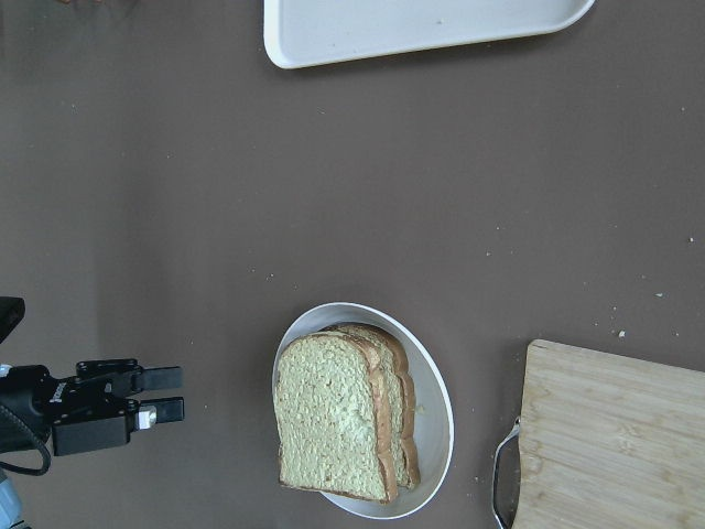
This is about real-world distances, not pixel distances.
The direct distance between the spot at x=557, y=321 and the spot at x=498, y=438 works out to 11.0 cm.
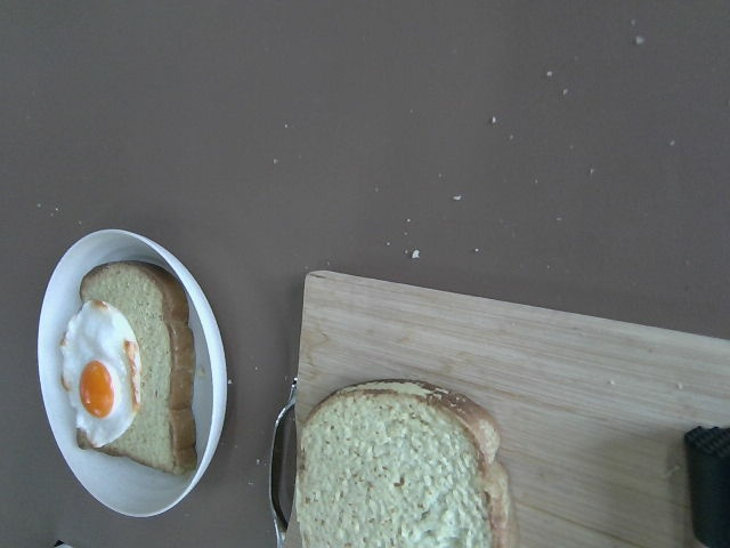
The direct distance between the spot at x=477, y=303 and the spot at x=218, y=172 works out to 19.7 cm.
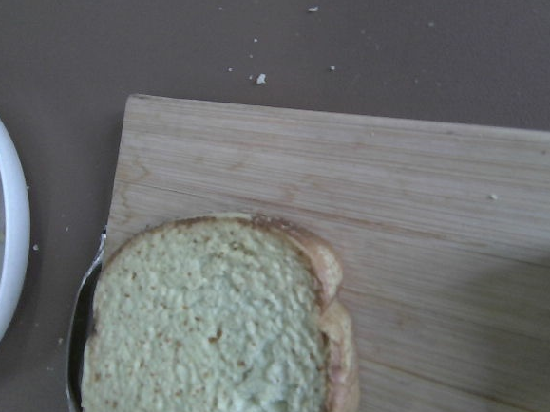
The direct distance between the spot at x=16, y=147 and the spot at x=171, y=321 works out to 16.6 cm.
